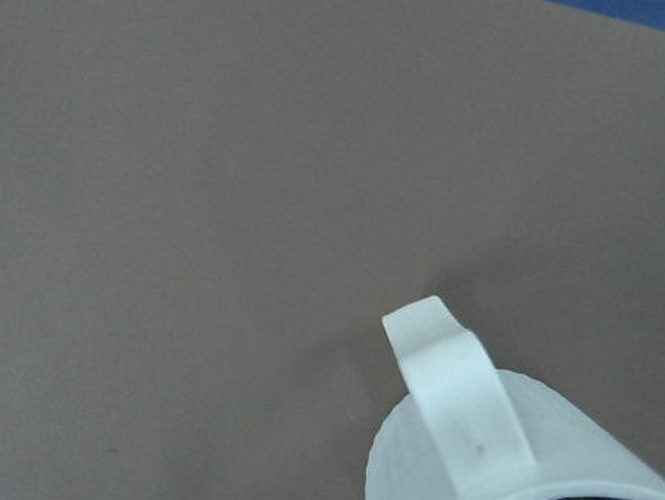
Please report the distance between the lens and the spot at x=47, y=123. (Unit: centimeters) 21.9 cm
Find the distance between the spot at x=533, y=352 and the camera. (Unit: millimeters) 225 mm
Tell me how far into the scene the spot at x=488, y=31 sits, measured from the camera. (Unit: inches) 8.5 in
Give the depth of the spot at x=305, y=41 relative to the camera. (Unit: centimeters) 21.7 cm
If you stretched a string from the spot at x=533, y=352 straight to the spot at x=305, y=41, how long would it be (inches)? 4.9 in
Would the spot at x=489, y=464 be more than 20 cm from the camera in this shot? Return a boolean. false
